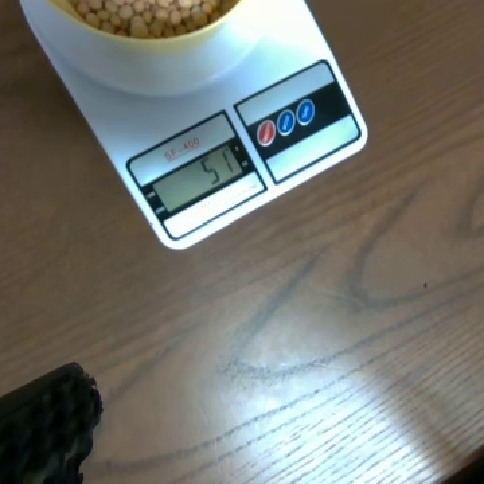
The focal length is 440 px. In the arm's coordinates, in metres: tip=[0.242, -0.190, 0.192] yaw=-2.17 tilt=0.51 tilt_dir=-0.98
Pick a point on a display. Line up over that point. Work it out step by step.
Display: pixel (210, 172)
Where the gripper would land: (242, 297)
Error right in the image: about -0.022 m
Error up in the image: about 0.080 m
Image right, in the arm's axes = (cos(yaw), sin(yaw)) = (cos(-2.17), sin(-2.17)) = (-0.564, -0.826)
Image up, in the arm's axes = (-sin(yaw), cos(yaw)) = (0.826, -0.564)
Move = error right * image right + error up * image up = -0.022 * (-0.564, -0.826) + 0.080 * (0.826, -0.564) = (0.078, -0.027) m
Goal = tip + move = (0.242, -0.190) + (0.078, -0.027) = (0.320, -0.217) m
Length of the move = sqrt(0.078^2 + (-0.027)^2) = 0.083 m
Lined up before the move (within 0.02 m)? 0.083 >= 0.02, so no
